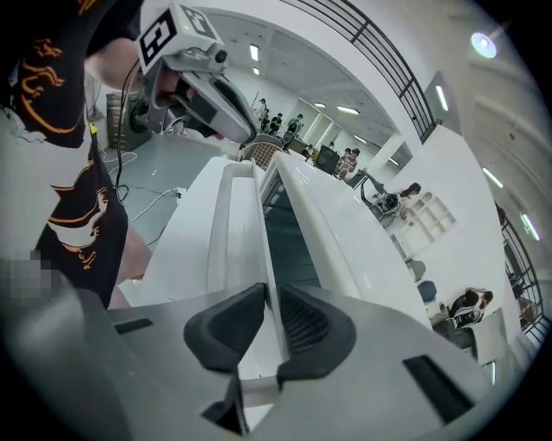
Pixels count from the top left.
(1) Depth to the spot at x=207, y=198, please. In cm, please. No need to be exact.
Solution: 43 centimeters
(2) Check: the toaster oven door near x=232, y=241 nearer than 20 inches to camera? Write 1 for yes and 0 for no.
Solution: 1
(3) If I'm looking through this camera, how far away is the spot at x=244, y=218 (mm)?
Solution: 450 millimeters
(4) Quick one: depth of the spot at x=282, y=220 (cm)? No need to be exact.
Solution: 37 centimeters
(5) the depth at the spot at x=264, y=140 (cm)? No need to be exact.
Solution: 132 centimeters
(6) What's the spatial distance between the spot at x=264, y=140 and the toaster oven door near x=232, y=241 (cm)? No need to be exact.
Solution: 133 centimeters
